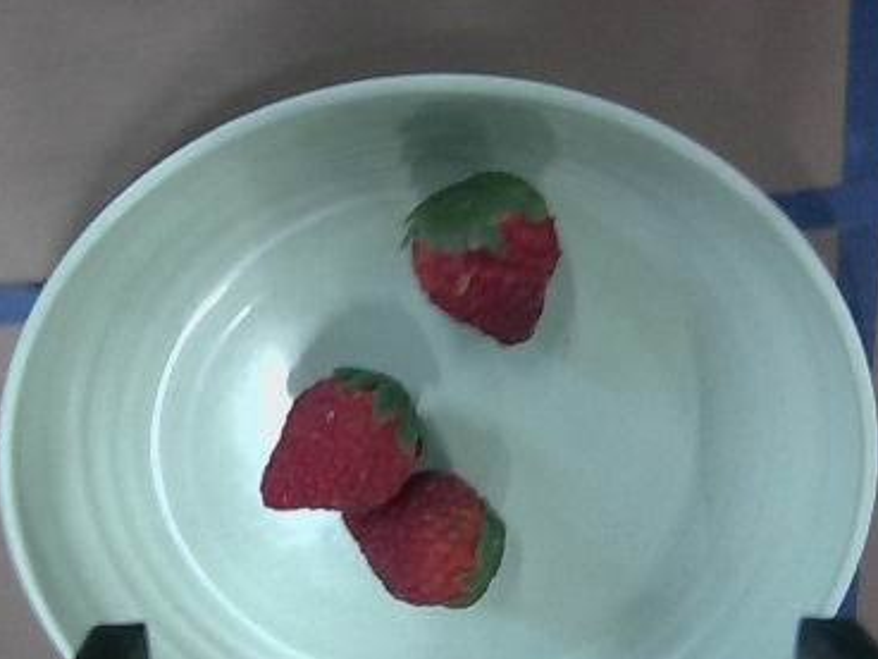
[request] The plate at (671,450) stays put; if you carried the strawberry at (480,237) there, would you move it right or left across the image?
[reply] right
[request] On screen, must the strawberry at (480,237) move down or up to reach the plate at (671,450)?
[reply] down
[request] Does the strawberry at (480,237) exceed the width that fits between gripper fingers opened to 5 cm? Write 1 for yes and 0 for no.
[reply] 0
